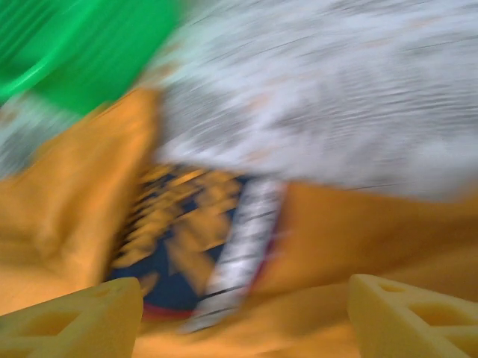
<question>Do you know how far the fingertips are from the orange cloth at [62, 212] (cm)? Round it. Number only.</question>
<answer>21</answer>
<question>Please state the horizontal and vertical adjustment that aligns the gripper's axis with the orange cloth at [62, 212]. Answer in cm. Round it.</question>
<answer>left 15 / down 5</answer>
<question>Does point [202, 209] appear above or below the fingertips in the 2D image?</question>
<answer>above</answer>
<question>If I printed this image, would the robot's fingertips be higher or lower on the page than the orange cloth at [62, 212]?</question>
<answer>lower</answer>
